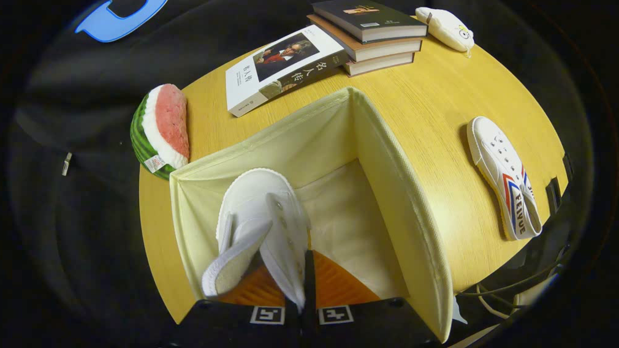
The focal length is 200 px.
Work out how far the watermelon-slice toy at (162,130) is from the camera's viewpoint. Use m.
0.338m.

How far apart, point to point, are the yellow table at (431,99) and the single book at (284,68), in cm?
28.8cm.

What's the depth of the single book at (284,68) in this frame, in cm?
33.0cm.

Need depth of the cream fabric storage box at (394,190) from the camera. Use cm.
17.1cm.

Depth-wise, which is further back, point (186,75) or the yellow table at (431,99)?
Point (186,75).

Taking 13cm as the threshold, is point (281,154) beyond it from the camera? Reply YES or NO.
YES.

